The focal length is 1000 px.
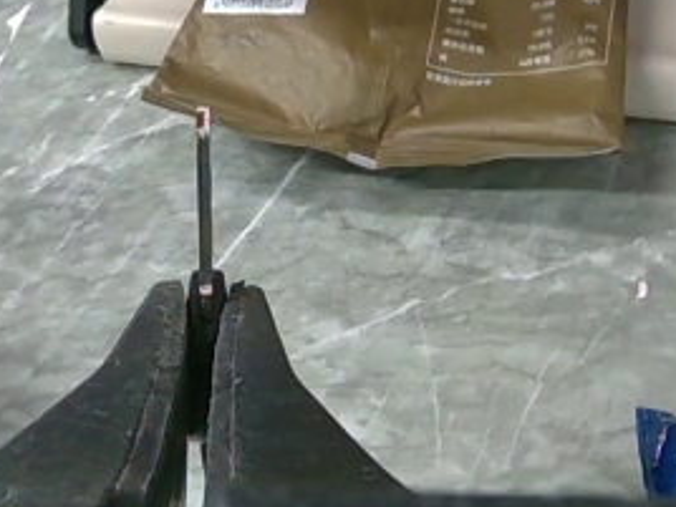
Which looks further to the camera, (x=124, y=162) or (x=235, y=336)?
(x=124, y=162)

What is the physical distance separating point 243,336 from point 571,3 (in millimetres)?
318

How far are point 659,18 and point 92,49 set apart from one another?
0.276 m

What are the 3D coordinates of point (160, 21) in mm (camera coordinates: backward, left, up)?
(-479, 88, 115)

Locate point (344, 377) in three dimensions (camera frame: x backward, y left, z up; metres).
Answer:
(-0.390, -0.002, -0.047)

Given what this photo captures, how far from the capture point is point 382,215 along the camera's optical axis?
0.426 meters

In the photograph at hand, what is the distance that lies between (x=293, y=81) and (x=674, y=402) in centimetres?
19.0

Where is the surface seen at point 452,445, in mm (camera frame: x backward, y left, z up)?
(-367, -40, -68)

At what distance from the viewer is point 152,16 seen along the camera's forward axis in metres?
0.482

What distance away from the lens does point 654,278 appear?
38.7cm

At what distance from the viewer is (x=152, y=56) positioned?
49.0 cm

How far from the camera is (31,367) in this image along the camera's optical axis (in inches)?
16.49

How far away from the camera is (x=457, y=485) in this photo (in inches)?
14.14

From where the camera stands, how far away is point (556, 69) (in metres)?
0.393

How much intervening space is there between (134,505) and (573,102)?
33.5cm

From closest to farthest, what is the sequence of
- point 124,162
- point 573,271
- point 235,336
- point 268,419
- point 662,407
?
point 268,419 → point 235,336 → point 662,407 → point 573,271 → point 124,162

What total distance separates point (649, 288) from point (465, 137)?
89mm

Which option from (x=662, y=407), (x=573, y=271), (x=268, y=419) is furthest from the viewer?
(x=573, y=271)

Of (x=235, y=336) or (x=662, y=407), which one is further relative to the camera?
(x=662, y=407)

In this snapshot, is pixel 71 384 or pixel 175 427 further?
pixel 71 384

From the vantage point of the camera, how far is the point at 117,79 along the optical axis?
50.1 centimetres

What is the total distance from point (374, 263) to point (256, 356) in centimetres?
30.4

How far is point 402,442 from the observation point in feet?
1.218
